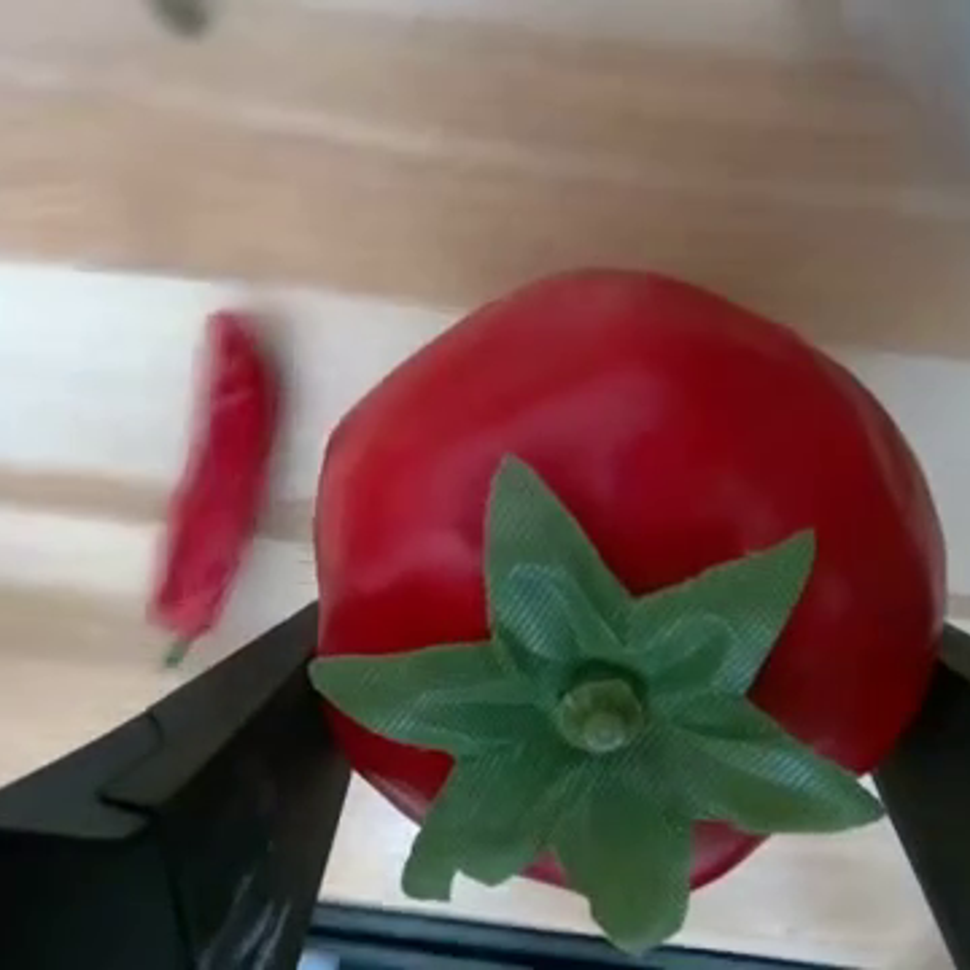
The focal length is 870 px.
- When the small red chili near (x=211, y=478) and the red tomato near (x=626, y=551) are slid together sideways, which edge of the red tomato near (x=626, y=551) makes contact, left or right?
A) left
B) right
- A
- After a quarter turn to the left, which edge would the small red chili near (x=211, y=478) be closer to, the bottom or top?
A) bottom
B) top
- A
- After exchanging the positions of the red tomato near (x=626, y=551) and the small red chili near (x=211, y=478), would the camera see the small red chili near (x=211, y=478) as the nearer of the two?
A) no
B) yes
- B
